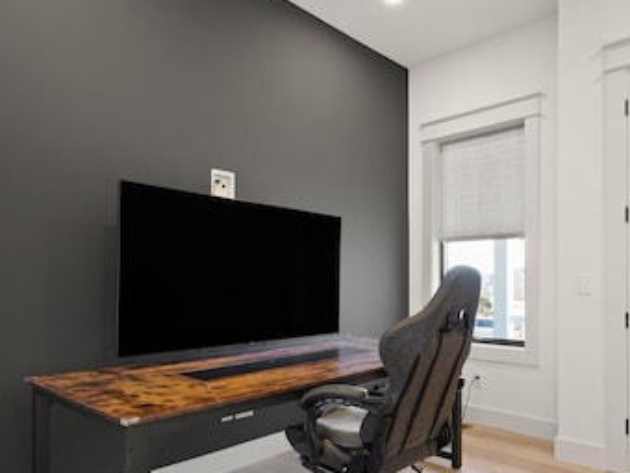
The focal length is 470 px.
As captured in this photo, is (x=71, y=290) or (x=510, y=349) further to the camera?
(x=510, y=349)

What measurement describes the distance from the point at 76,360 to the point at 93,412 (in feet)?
2.97

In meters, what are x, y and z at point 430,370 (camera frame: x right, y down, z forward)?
(0.44, 0.50, 1.67)

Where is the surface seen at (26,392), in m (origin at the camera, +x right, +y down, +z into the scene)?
(-1.23, 0.71, 2.30)

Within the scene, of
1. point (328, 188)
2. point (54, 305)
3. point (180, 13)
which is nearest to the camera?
point (54, 305)

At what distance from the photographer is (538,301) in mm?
3259

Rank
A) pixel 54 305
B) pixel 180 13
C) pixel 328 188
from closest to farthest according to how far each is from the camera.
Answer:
pixel 54 305 → pixel 180 13 → pixel 328 188

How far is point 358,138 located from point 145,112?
1.65m

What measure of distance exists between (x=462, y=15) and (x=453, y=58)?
1.81 ft

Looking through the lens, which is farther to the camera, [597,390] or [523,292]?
[523,292]

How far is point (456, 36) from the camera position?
12.3 feet

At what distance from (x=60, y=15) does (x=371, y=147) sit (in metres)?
2.18

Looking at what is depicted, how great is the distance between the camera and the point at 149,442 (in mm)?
1542

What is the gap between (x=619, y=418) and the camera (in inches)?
96.8

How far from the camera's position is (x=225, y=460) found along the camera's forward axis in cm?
289

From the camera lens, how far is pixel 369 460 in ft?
5.43

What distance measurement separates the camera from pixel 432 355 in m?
1.65

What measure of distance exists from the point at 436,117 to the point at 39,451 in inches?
138

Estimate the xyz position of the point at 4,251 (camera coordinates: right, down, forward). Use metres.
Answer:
(-1.29, 0.09, 2.32)

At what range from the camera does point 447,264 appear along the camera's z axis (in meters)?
4.10

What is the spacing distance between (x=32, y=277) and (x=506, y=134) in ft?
10.7

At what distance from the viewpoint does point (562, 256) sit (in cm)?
283

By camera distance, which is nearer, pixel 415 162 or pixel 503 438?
pixel 503 438
